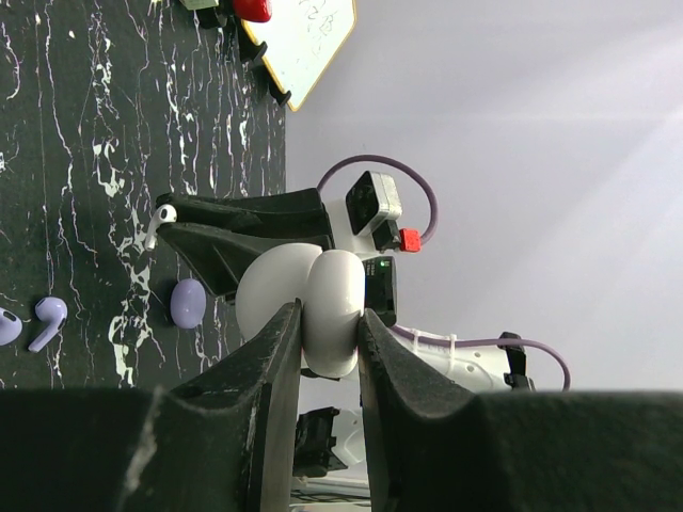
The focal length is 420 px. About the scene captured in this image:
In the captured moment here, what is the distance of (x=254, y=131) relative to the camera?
0.644 metres

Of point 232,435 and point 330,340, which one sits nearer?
point 232,435

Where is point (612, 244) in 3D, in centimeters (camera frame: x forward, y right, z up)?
(78.1, 52.5, 2.7)

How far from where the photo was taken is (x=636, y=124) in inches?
29.70

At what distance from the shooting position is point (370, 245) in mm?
345

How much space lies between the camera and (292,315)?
0.137 meters

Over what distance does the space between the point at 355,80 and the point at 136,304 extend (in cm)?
65.5

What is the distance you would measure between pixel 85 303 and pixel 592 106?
866mm

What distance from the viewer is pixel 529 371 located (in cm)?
82.6

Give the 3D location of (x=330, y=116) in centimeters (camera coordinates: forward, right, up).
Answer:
(84.1, -0.7, 28.6)

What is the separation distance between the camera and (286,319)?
131 mm

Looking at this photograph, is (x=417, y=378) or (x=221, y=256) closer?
(x=417, y=378)

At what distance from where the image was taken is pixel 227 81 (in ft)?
1.750

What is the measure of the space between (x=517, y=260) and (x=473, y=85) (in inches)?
13.69

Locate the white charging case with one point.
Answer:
[304, 283]

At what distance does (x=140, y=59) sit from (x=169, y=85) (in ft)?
0.151

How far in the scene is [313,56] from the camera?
71.6 centimetres

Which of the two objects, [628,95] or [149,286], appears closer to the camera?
[149,286]
